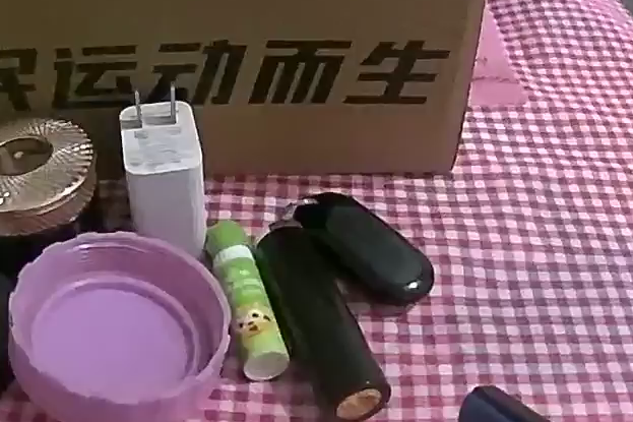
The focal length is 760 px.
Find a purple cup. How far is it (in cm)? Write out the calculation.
Pixel: (121, 325)
Edge pixels: (11, 307), (222, 361)
Span in pixels = √((222 - 11)² + (361 - 307)²) = 218 px
Real span ≈ 7.2 cm
Depth = focal length × real span / span in pixels = 760 × 7.2 / 218 = 25.1 cm
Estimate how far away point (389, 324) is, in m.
0.265
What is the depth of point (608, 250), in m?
0.286
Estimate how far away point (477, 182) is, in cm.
32.1
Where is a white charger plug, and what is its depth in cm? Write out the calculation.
Pixel: (161, 142)
Edge pixels: (127, 182), (202, 170)
Span in pixels = √((202 - 127)² + (182 - 170)²) = 76 px
Real span ≈ 2.7 cm
Depth = focal length × real span / span in pixels = 760 × 2.7 / 76 = 27.0 cm
